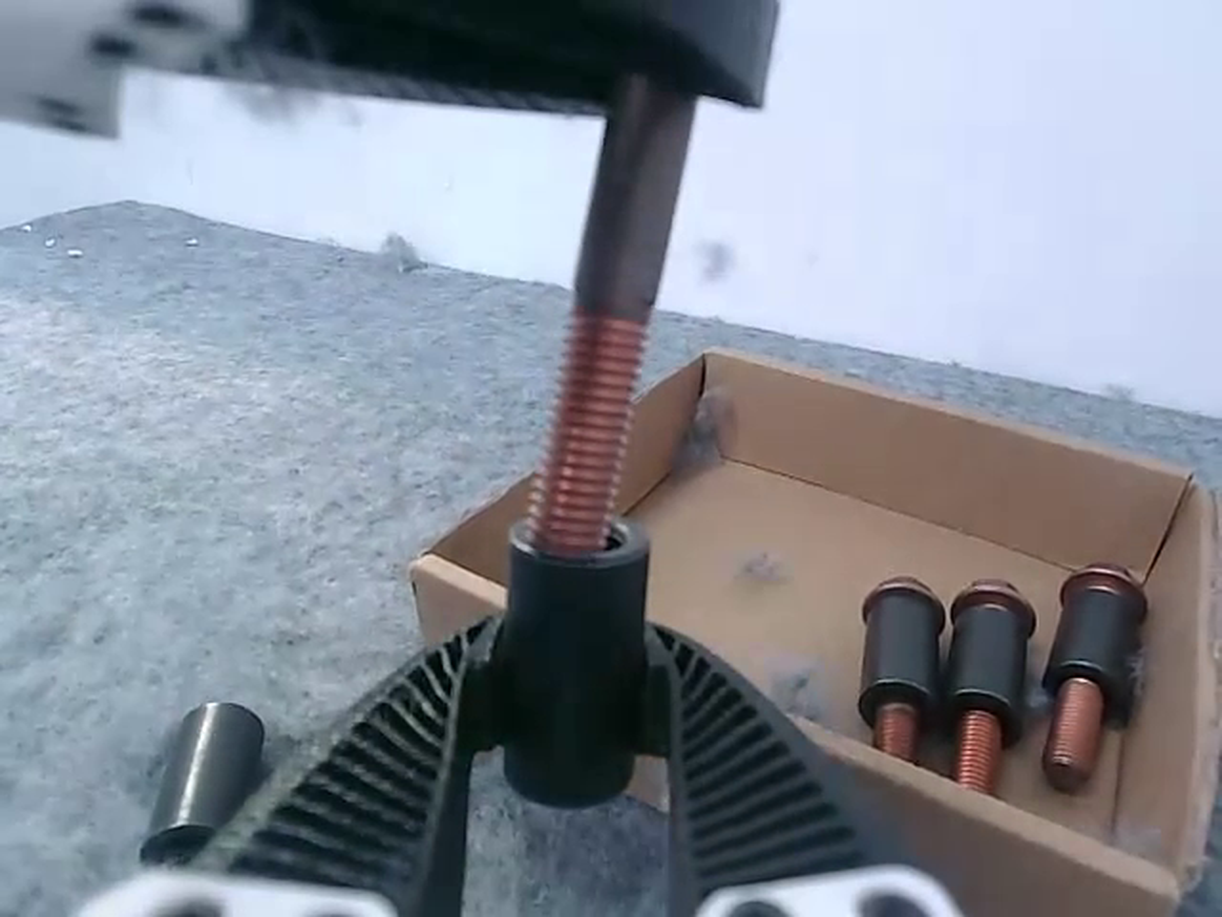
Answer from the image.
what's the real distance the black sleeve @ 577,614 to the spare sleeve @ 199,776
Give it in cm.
12.0 centimetres
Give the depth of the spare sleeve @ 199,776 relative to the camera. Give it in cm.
17.9 centimetres
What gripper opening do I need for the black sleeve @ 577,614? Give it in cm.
2.0 centimetres
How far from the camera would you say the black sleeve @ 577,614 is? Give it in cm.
10.6 centimetres
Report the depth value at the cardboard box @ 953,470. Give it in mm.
267 millimetres
